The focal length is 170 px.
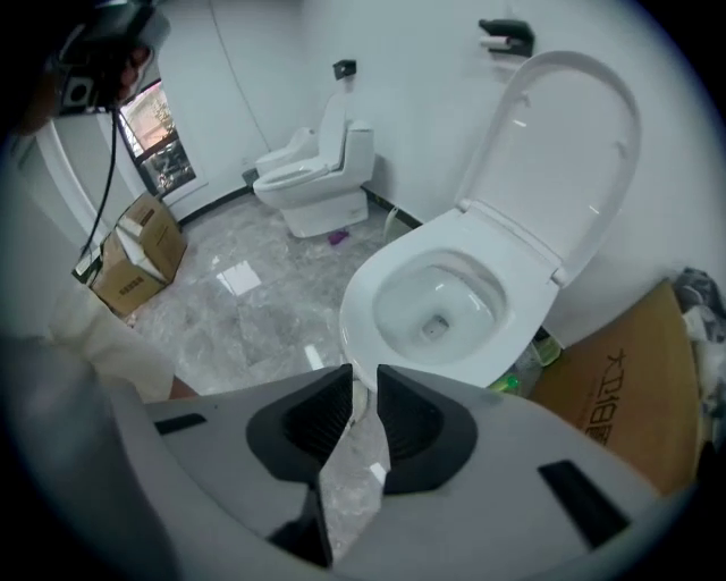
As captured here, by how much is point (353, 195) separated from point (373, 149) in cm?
33.5

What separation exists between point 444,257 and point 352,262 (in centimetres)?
63.7

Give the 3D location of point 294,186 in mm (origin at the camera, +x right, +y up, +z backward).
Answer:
(-394, 534, -827)

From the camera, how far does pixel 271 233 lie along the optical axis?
4.059 ft

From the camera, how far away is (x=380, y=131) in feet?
3.092

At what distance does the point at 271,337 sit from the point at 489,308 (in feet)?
2.871

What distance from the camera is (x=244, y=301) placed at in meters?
0.861

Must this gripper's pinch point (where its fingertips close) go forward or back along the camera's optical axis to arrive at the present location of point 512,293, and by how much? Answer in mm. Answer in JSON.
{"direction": "forward", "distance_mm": 219}

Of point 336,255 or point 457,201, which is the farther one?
point 336,255

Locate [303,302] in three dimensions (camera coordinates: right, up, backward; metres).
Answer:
(-0.324, -0.095, -0.851)

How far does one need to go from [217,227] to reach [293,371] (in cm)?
173.8

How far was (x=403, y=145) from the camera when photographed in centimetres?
87.8

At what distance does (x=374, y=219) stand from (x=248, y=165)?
73.95 inches

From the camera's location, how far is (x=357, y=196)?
1.137m

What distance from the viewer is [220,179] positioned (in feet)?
5.146

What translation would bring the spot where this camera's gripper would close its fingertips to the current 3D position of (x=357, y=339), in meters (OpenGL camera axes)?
(-0.008, -0.044, -0.182)

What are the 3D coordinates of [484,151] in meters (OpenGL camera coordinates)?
(0.331, 0.371, -0.351)

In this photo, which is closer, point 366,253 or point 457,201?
point 457,201

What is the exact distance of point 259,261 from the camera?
105.1 cm

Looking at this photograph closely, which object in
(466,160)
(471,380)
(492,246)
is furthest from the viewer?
(466,160)

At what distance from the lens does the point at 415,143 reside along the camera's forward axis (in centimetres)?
79.9

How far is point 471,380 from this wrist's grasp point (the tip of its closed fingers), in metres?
0.250

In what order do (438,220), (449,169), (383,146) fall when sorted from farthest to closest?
1. (383,146)
2. (449,169)
3. (438,220)

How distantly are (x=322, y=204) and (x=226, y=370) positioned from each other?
1.091 metres

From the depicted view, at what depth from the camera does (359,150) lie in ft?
2.754

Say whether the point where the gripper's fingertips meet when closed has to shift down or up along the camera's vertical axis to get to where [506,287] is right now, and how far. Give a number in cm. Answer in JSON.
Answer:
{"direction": "up", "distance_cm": 4.4}

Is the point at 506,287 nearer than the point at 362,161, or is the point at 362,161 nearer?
the point at 506,287
